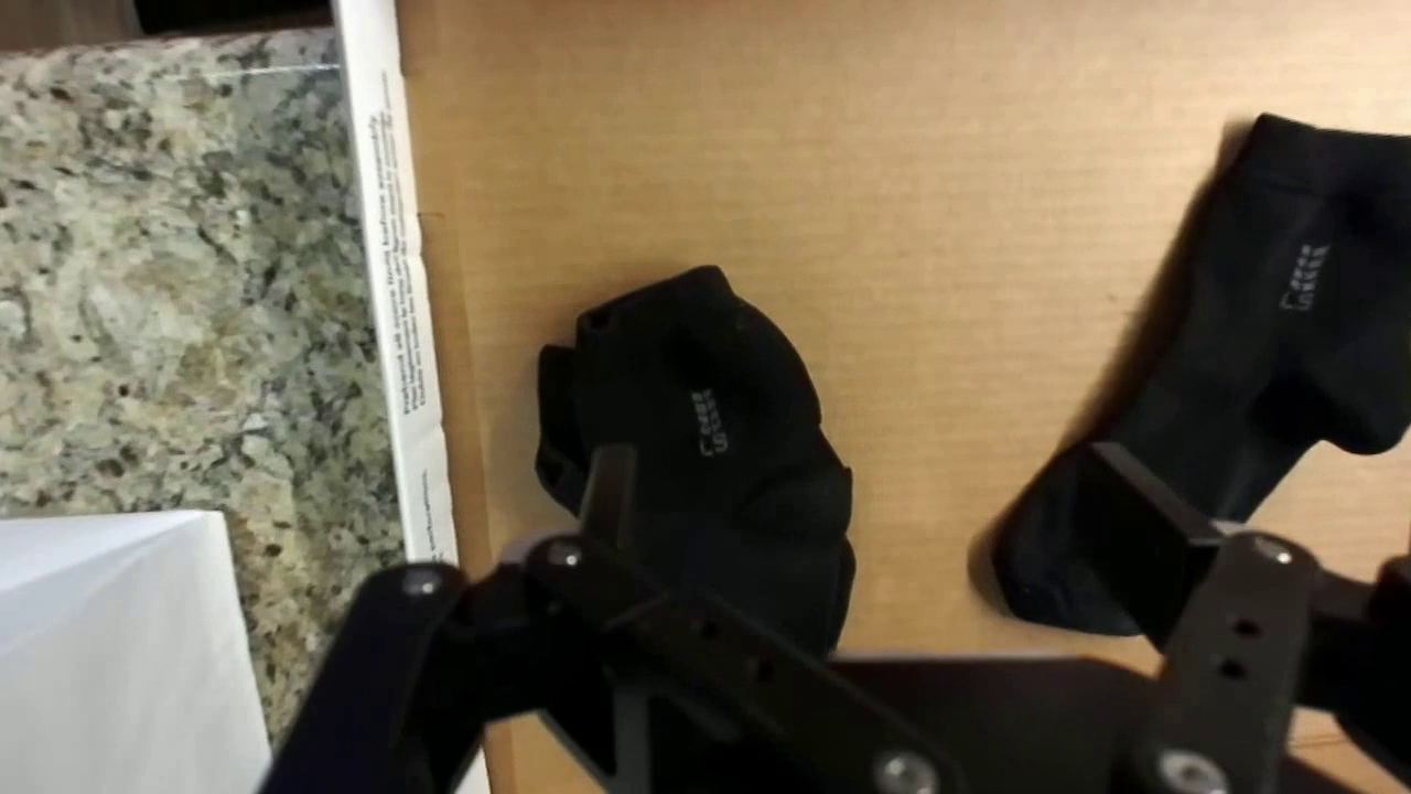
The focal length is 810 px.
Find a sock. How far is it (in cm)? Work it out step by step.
Pixel: (678, 378)
Endpoints: (578, 324), (847, 598)
Span in the image = √((847 - 578)² + (598 - 324)²) = 384 px
True span ≈ 14.2 cm
Depth = focal length · true span / span in the image = 810 · 14.2 / 384 = 30.0 cm
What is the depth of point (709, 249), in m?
0.288
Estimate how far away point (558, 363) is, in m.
0.278
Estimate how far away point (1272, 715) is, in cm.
7.7
